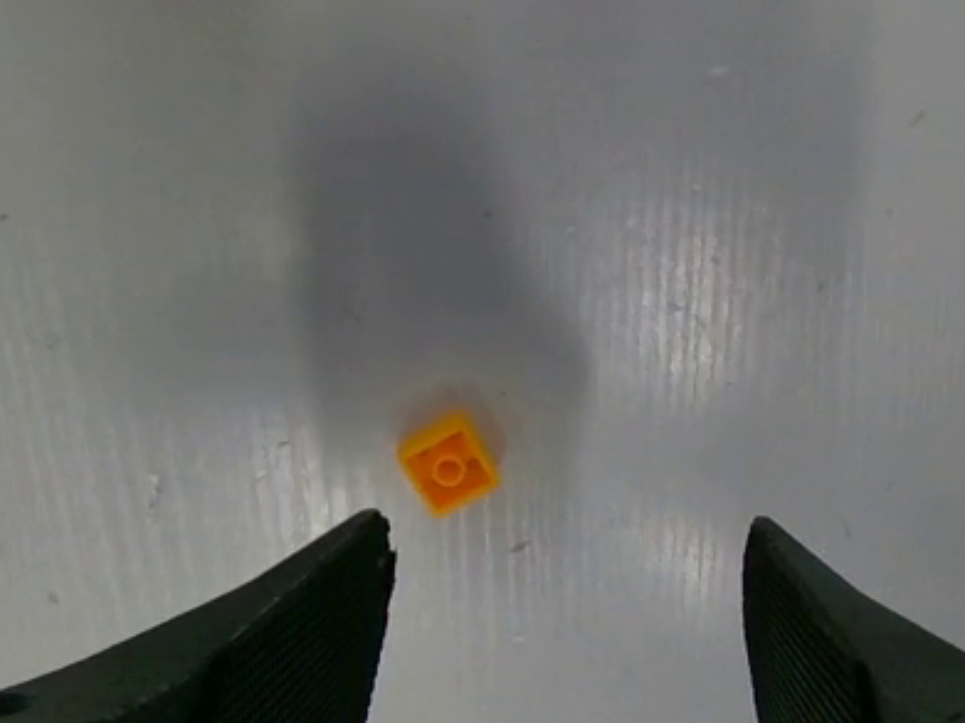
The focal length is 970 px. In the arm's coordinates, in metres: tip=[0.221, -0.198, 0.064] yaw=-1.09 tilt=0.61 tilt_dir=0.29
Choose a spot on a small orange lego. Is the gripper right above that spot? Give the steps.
Small orange lego: pixel (447, 465)
Spot straight below the gripper: (538, 424)
Gap right in the picture ≈ -0.020 m
Gap up in the picture ≈ -0.005 m
Picture right, in the arm's axes = (cos(yaw), sin(yaw)) = (cos(-1.09), sin(-1.09)) = (0.462, -0.887)
Picture up, in the arm's axes = (-sin(yaw), cos(yaw)) = (0.887, 0.462)
Move = gap right × picture right + gap up × picture up = -0.020 × (0.462, -0.887) + (-0.005) × (0.887, 0.462) = (-0.014, 0.015) m
Target = tip + move = (0.221, -0.198) + (-0.014, 0.015) = (0.207, -0.183) m
Length of the move = √((-0.014)² + 0.015²) = 0.021 m
Lined up (within 0.02 m)? 0.021 ≥ 0.02, so no
